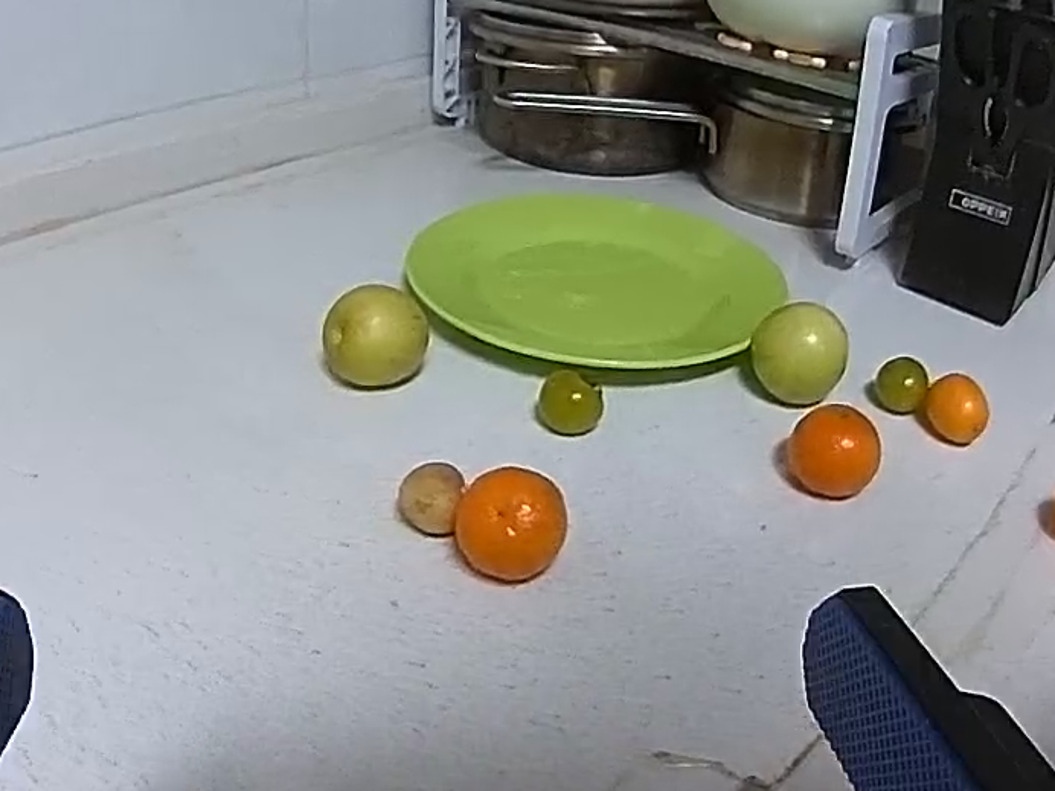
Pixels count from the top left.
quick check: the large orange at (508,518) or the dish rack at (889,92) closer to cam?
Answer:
the large orange
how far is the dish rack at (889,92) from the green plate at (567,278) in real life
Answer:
23.7 cm
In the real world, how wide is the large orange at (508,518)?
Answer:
4.0 cm
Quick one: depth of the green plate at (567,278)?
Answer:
55.3 cm
